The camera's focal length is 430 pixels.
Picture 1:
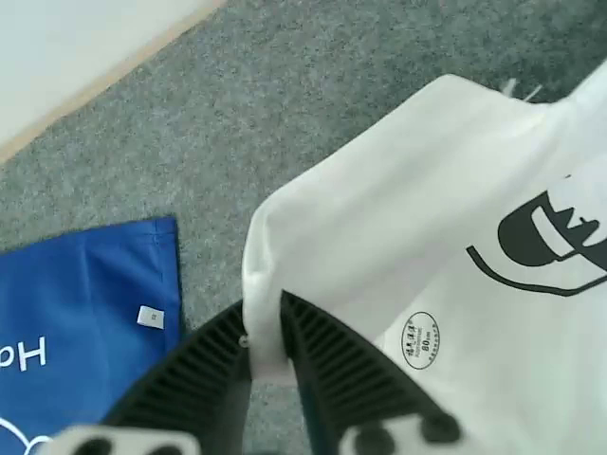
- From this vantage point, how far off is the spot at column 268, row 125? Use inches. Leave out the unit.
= 12.3
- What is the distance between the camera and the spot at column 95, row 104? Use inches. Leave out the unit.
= 13.9
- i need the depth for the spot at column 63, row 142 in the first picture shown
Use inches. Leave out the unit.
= 13.9
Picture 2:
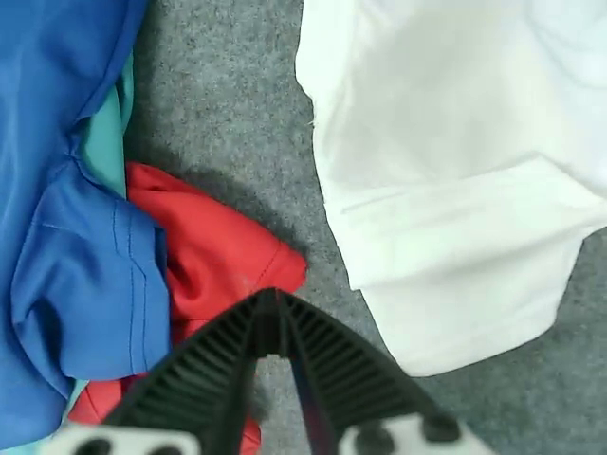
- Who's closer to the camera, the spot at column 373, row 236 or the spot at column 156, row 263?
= spot at column 156, row 263
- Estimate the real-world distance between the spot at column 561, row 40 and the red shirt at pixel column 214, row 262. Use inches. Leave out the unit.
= 8.4
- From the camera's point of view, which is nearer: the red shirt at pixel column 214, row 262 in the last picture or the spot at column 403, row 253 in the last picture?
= red shirt at pixel column 214, row 262 in the last picture
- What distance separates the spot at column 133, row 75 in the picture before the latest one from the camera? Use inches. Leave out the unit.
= 13.7
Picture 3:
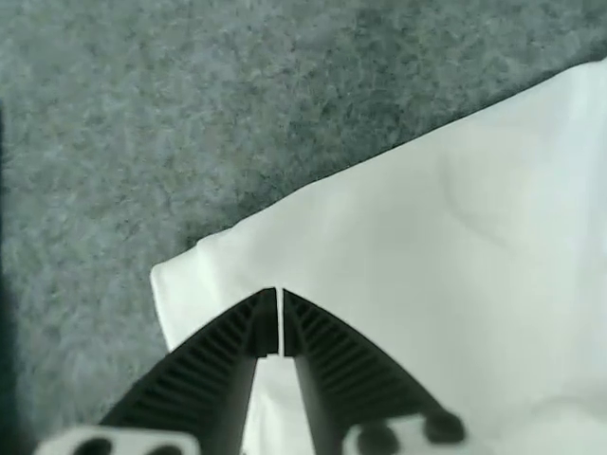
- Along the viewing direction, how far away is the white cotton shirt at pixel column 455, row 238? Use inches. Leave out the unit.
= 6.9
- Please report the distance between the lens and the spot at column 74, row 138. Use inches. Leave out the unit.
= 7.4
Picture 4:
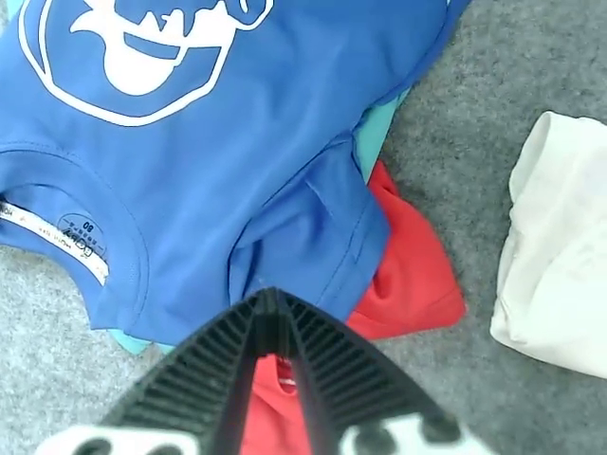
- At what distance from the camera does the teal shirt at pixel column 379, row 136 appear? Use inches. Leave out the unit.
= 8.5
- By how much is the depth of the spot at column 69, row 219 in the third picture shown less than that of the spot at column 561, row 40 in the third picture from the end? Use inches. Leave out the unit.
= 1.5
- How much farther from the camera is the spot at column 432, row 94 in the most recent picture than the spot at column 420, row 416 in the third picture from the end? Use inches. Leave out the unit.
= 6.7
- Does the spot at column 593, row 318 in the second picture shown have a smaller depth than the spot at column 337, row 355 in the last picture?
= Nope.
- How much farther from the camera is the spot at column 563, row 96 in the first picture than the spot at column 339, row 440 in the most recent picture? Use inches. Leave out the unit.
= 7.6
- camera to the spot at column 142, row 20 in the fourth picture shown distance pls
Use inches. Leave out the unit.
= 8.5
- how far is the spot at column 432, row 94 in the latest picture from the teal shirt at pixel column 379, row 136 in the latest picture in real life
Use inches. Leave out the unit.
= 2.4
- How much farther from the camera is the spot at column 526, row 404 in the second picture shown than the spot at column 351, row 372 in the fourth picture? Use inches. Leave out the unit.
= 5.7
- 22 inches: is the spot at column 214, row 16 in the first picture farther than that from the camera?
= Nope.
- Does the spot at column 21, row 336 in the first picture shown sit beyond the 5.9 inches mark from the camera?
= Yep.
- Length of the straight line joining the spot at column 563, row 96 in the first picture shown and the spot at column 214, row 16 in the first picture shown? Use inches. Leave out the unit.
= 10.2
